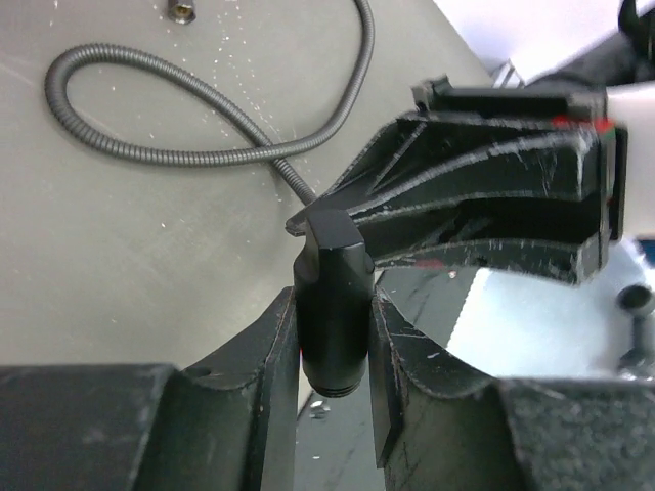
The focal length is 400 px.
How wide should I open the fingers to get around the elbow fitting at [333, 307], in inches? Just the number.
0.9

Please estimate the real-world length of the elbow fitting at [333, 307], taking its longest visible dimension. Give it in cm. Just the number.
6.4

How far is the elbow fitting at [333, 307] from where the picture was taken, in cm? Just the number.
11.8

